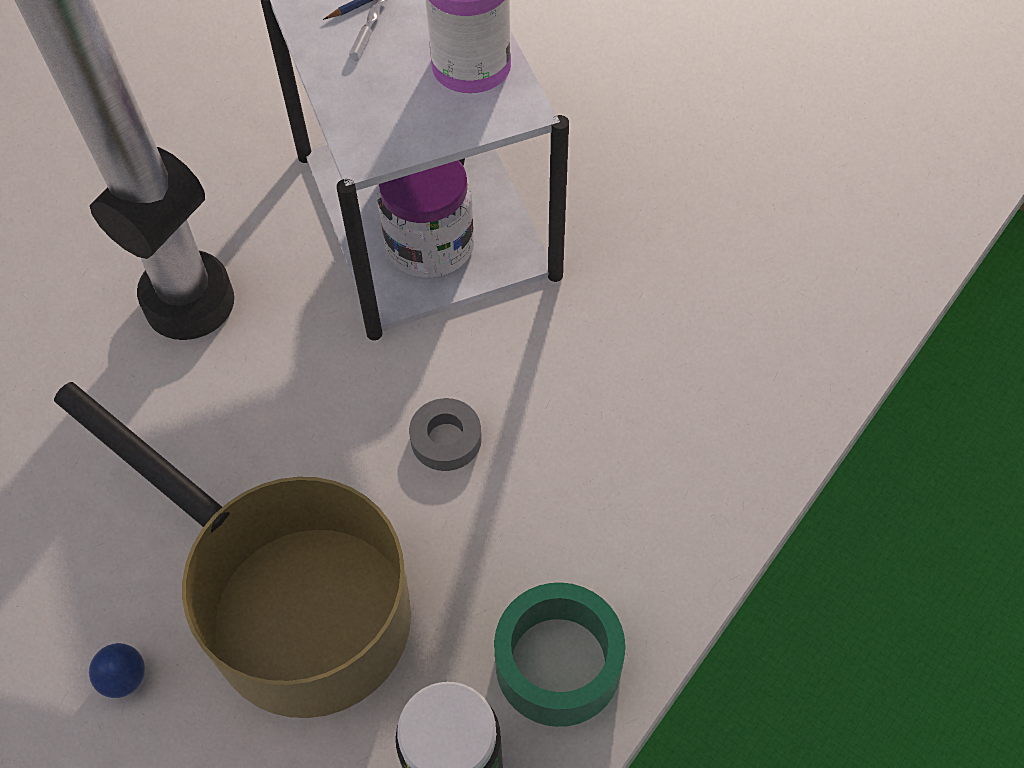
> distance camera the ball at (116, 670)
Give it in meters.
0.971 m
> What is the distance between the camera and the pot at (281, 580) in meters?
1.047 m
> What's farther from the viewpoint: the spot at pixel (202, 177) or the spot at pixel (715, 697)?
The spot at pixel (715, 697)
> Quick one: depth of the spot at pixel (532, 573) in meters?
1.052 m
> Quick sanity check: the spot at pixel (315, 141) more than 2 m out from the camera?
No
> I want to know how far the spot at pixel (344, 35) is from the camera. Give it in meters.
1.080 m
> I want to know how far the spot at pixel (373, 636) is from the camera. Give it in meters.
1.021 m
